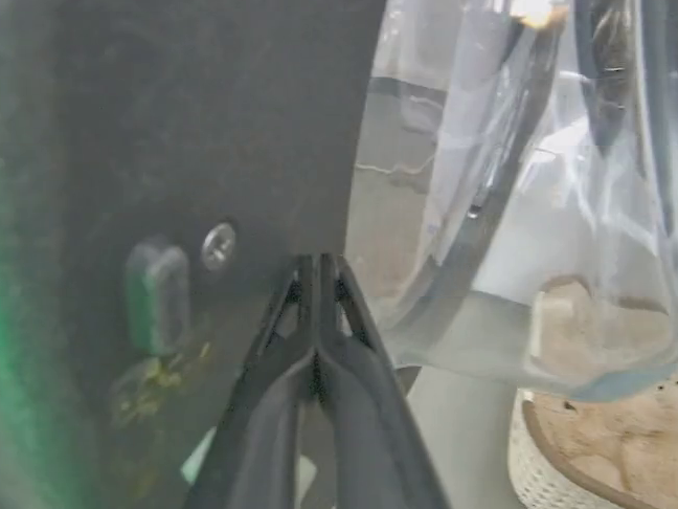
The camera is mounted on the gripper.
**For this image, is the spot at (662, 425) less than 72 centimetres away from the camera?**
Yes

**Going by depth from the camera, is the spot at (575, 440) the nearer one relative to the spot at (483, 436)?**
Yes

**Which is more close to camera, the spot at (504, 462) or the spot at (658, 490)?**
The spot at (658, 490)

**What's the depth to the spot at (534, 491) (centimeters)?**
Approximately 49 centimetres

